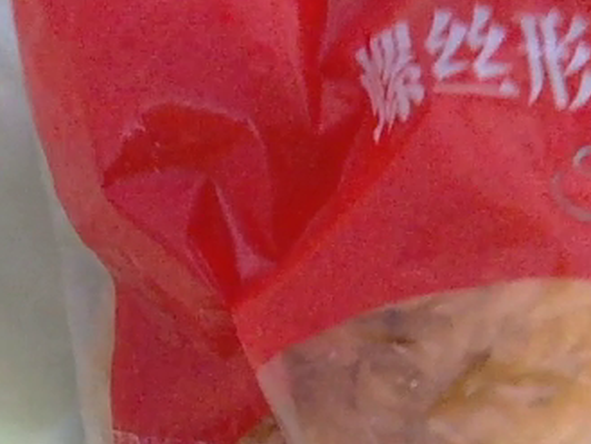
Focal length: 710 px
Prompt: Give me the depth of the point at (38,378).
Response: Estimated at 12.9 centimetres.

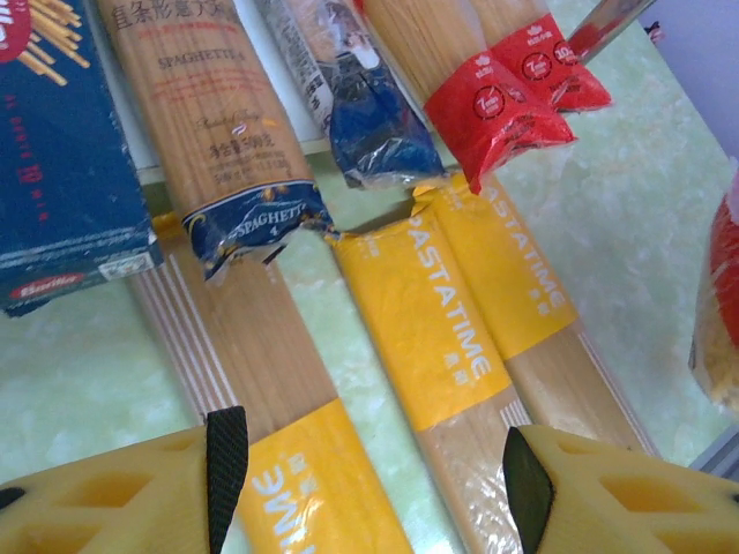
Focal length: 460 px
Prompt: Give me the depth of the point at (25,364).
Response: Estimated at 24.5 centimetres.

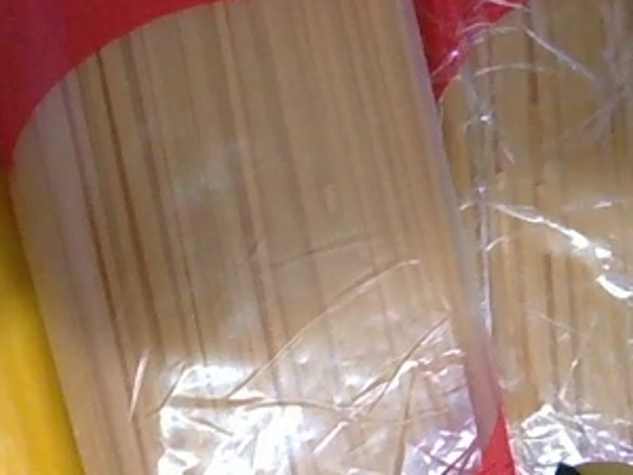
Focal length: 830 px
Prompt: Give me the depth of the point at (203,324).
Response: Estimated at 14.7 centimetres.

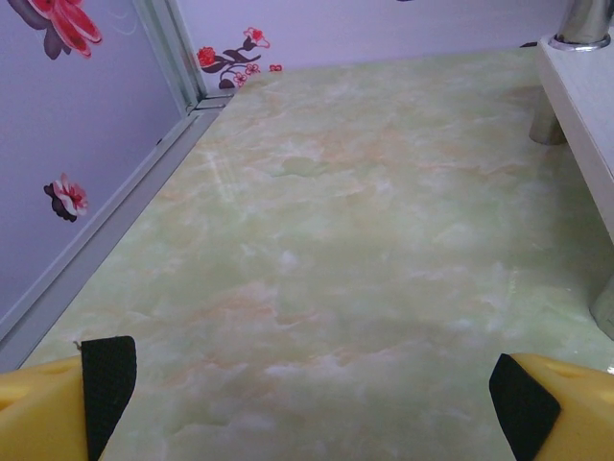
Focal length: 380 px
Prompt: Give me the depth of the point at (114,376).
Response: Estimated at 8.7 centimetres.

